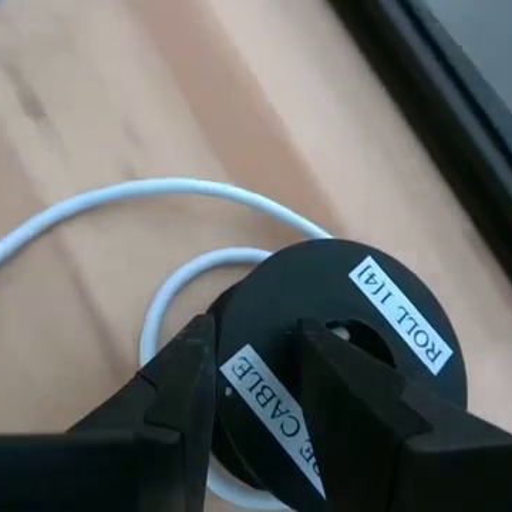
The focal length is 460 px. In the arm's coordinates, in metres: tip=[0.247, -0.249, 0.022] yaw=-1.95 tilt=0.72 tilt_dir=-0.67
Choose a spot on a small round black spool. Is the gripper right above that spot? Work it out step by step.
Small round black spool: at (299, 286)
Going straight down, the gripper lands at: (258, 336)
Offset right in the image ~ 0.009 m
Offset up in the image ~ 0.011 m
Image right, in the arm's axes = (cos(yaw), sin(yaw)) = (cos(-1.95), sin(-1.95)) = (-0.370, -0.929)
Image up, in the arm's axes = (-sin(yaw), cos(yaw)) = (0.929, -0.370)
Move = offset right * image right + offset up * image up = 0.009 * (-0.370, -0.929) + 0.011 * (0.929, -0.370) = (0.007, -0.012) m
New position = tip + move = (0.247, -0.249) + (0.007, -0.012) = (0.254, -0.261) m
Length of the move = sqrt(0.007**2 + (-0.012)**2) = 0.014 m
Lined up (within 0.02 m)? 0.014 < 0.02, so yes
